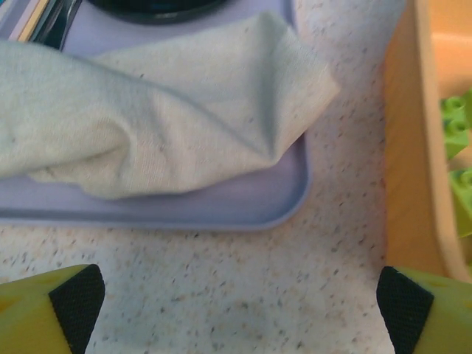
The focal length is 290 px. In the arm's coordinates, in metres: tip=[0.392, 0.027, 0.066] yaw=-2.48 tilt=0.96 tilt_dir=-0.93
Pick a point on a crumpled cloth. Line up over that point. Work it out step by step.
Crumpled cloth: pixel (162, 118)
Where the gripper would land: (237, 298)
Gap right in the image ≈ -0.040 m
Gap up in the image ≈ 0.082 m
Image right, in the arm's axes = (cos(yaw), sin(yaw)) = (cos(-2.48), sin(-2.48)) = (-0.789, -0.614)
Image up, in the arm's axes = (-sin(yaw), cos(yaw)) = (0.614, -0.789)
Move = gap right × image right + gap up × image up = -0.040 × (-0.789, -0.614) + 0.082 × (0.614, -0.789) = (0.082, -0.040) m
Goal = tip + move = (0.392, 0.027) + (0.082, -0.040) = (0.474, -0.013) m
Length of the move = √(0.082² + (-0.040)²) = 0.091 m
Lined up to begin with (within 0.02 m)? 0.091 ≥ 0.02, so no
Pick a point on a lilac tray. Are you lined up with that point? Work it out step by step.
Lilac tray: pixel (243, 203)
Where the gripper would land: (237, 298)
Gap right in the image ≈ 0.003 m
Gap up in the image ≈ 0.050 m
Image right, in the arm's axes = (cos(yaw), sin(yaw)) = (cos(-2.48), sin(-2.48)) = (-0.789, -0.614)
Image up, in the arm's axes = (-sin(yaw), cos(yaw)) = (0.614, -0.789)
Move = gap right × image right + gap up × image up = 0.003 × (-0.789, -0.614) + 0.050 × (0.614, -0.789) = (0.028, -0.041) m
Goal = tip + move = (0.392, 0.027) + (0.028, -0.041) = (0.420, -0.014) m
Length of the move = √(0.028² + (-0.041)²) = 0.050 m
Lined up (within 0.02 m)? 0.050 ≥ 0.02, so no
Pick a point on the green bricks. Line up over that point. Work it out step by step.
Green bricks: pixel (456, 136)
Where the gripper would land: (237, 298)
Gap right in the image ≈ 0.118 m
Gap up in the image ≈ 0.079 m
Image right, in the arm's axes = (cos(yaw), sin(yaw)) = (cos(-2.48), sin(-2.48)) = (-0.789, -0.614)
Image up, in the arm's axes = (-sin(yaw), cos(yaw)) = (0.614, -0.789)
Move = gap right × image right + gap up × image up = 0.118 × (-0.789, -0.614) + 0.079 × (0.614, -0.789) = (-0.045, -0.135) m
Goal = tip + move = (0.392, 0.027) + (-0.045, -0.135) = (0.347, -0.108) m
Length of the move = √((-0.045)² + (-0.135)²) = 0.142 m
Lined up to begin with (within 0.02 m)? 0.142 ≥ 0.02, so no
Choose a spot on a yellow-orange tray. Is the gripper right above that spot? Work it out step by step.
Yellow-orange tray: pixel (405, 147)
Where the gripper would land: (237, 298)
Gap right in the image ≈ 0.082 m
Gap up in the image ≈ 0.066 m
Image right, in the arm's axes = (cos(yaw), sin(yaw)) = (cos(-2.48), sin(-2.48)) = (-0.789, -0.614)
Image up, in the arm's axes = (-sin(yaw), cos(yaw)) = (0.614, -0.789)
Move = gap right × image right + gap up × image up = 0.082 × (-0.789, -0.614) + 0.066 × (0.614, -0.789) = (-0.024, -0.102) m
Goal = tip + move = (0.392, 0.027) + (-0.024, -0.102) = (0.368, -0.075) m
Length of the move = √((-0.024)² + (-0.102)²) = 0.105 m
Lined up (within 0.02 m)? 0.105 ≥ 0.02, so no
